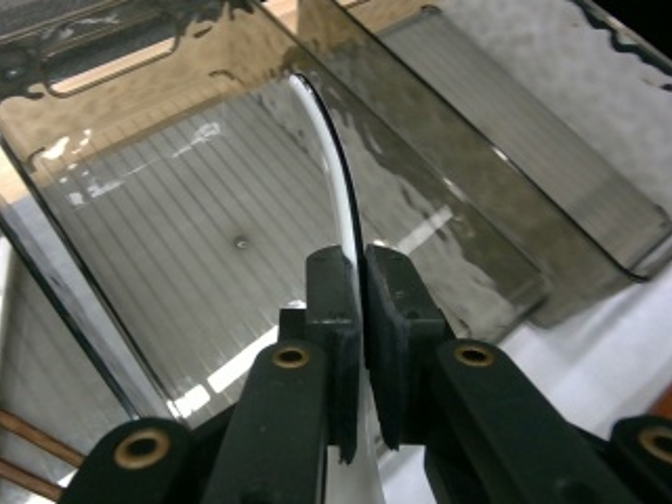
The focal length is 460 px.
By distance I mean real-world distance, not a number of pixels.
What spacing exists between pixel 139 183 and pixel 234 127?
75 mm

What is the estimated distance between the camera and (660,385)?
0.891ft

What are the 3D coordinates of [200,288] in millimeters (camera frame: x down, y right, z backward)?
(21, -76, -252)

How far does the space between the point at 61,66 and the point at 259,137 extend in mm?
121

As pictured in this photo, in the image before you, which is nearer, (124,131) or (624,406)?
(624,406)

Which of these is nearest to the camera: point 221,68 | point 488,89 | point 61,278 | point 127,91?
point 61,278

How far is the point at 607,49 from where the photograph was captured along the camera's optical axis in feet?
1.006

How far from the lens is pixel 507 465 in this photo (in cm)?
5.0

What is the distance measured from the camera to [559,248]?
22.8 cm

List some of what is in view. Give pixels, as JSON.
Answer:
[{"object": "thin white utensil", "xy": [334, 158]}]

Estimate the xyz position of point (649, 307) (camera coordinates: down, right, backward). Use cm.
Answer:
(3.5, 19.8, -29.5)

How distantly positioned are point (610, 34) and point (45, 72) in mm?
346

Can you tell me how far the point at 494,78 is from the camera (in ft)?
1.210

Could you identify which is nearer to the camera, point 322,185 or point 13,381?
point 13,381

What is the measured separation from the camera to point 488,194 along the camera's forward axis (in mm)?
246

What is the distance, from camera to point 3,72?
228 mm

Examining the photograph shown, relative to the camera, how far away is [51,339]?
226 mm

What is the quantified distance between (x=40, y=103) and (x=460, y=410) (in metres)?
0.290
